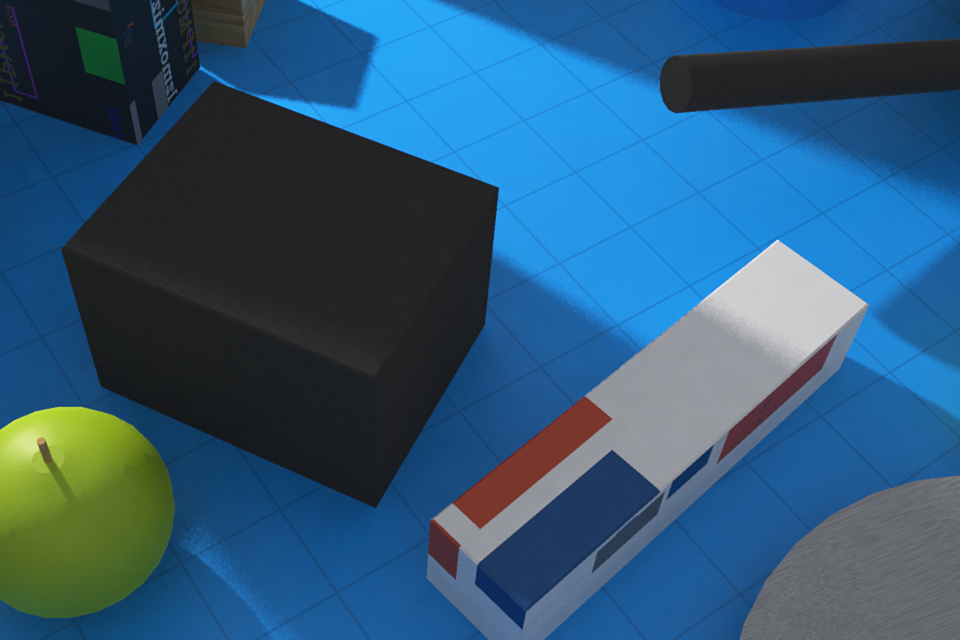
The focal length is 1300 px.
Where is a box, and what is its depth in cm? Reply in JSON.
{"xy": [640, 448], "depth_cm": 42.3}
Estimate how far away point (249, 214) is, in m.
0.427
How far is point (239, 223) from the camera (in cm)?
42.4
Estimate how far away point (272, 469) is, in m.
0.457
